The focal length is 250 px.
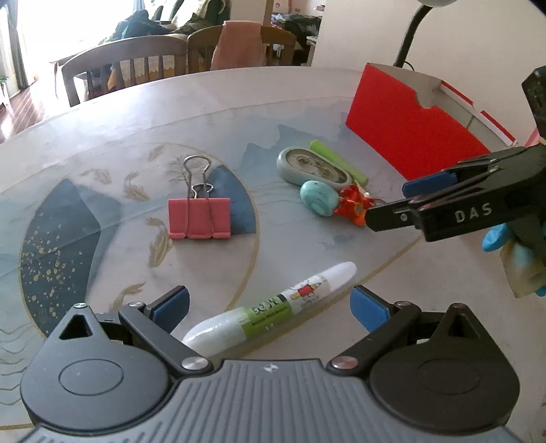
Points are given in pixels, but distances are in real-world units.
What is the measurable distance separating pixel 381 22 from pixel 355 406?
1.076 metres

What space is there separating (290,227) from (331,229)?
38 mm

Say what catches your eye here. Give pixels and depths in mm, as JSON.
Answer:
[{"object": "pink binder clip", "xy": [199, 218], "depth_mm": 195}, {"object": "lamp stem", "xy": [408, 34], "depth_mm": 440}]

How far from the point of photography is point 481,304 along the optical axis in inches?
7.72

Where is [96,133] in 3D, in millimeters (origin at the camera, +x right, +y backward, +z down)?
(-240, -277, -132)

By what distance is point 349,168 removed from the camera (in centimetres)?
26.5

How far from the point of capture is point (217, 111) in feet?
1.085

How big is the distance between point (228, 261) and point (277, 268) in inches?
1.53

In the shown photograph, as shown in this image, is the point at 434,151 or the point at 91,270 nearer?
the point at 91,270

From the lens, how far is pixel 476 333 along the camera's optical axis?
0.061 metres

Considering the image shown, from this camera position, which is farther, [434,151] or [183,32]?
[183,32]

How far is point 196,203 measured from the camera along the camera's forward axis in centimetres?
19.2

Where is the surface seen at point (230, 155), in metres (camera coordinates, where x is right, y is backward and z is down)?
(-0.043, -0.273, -0.081)

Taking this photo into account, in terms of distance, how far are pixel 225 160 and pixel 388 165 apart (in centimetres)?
21.3

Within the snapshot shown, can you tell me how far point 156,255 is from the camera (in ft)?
0.618

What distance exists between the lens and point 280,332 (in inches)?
6.54

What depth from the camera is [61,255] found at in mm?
169

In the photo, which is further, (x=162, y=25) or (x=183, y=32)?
(x=162, y=25)
